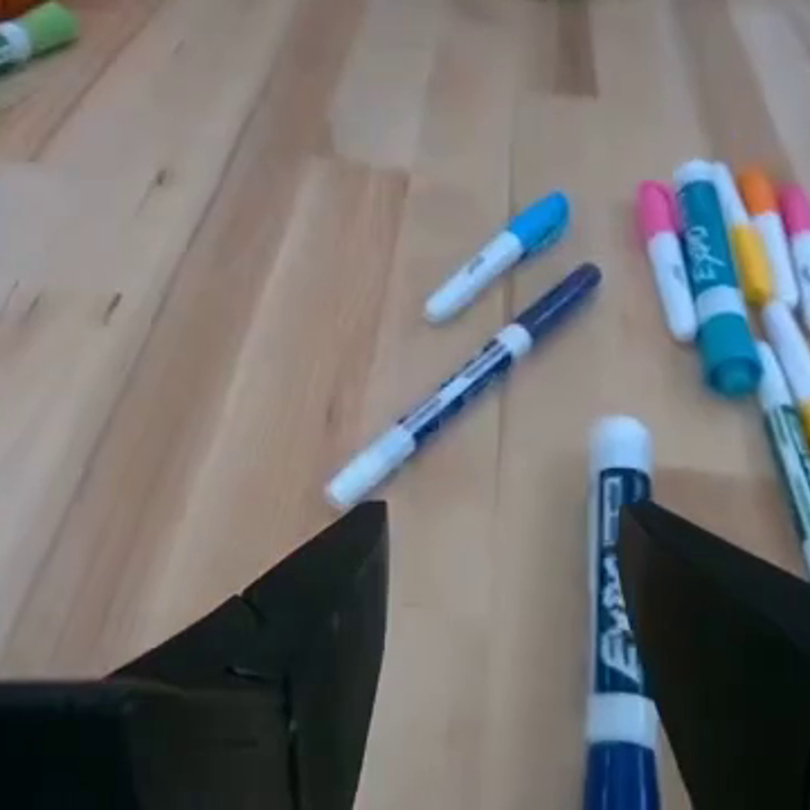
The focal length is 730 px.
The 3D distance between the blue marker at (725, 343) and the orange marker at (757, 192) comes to 11 centimeters.
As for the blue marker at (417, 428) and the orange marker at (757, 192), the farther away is the orange marker.
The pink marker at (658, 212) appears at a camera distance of 30 centimeters.
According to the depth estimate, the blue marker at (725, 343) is 25 centimeters from the camera.
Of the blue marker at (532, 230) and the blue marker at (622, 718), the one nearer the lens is the blue marker at (622, 718).
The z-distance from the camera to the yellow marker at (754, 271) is 28 centimeters.
